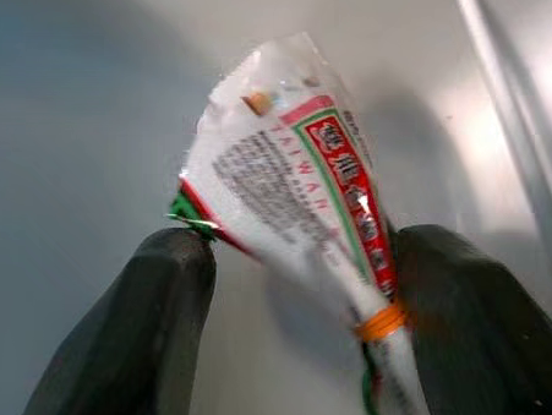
Prompt: Where along the depth axis is the white printed packet at (298, 187), counting from the camera (cm)?
Response: 9.3 cm

Prompt: How far is the point at (312, 295) located from the point at (234, 192) (cm)?
Response: 2.4 cm

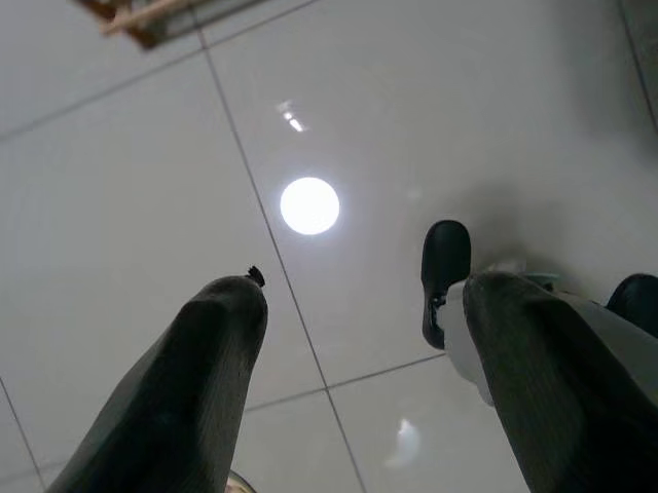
Prompt: Where along the depth axis is the point at (265, 254), counting from the camera (cm)?
Response: 69.7 cm

Prompt: How far is the point at (331, 230) located from the point at (273, 269) (cm)?
Response: 11.9 cm

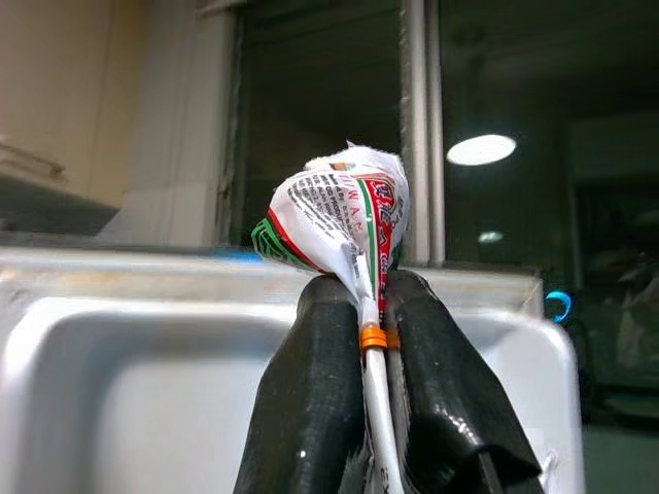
Prompt: Where along the depth axis is the point at (258, 406), counting from the camera (cm)?
Response: 6.1 cm

Prompt: How far is the small crinkled packet at (338, 210) located from the point at (412, 375) (cm)?
Response: 4.5 cm

